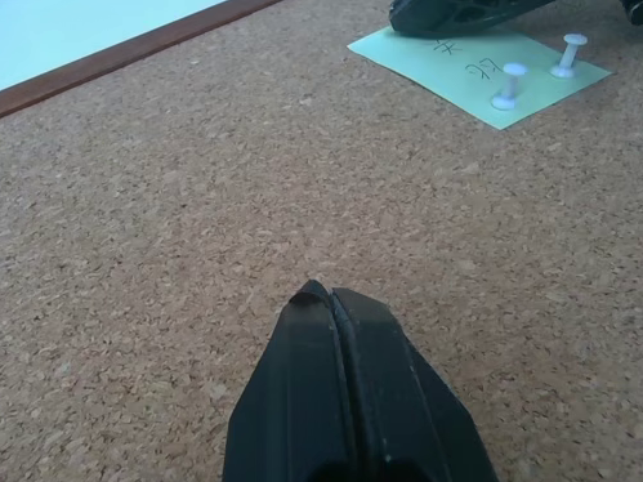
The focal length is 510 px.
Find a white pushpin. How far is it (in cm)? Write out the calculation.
Location: (503, 102)
Endpoints: (501, 108), (517, 63)
Size in pixels = √((517 − 501)² + (108 − 63)²) = 48 px
Physical size ≈ 1.4 cm
Distance from the camera = focal length × physical size / size in pixels = 510 × 1.4 / 48 = 14.9 cm
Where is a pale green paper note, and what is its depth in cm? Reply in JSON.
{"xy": [460, 70], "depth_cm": 17.2}
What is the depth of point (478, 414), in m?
0.093
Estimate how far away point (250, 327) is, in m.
0.111
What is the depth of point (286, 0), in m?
0.234
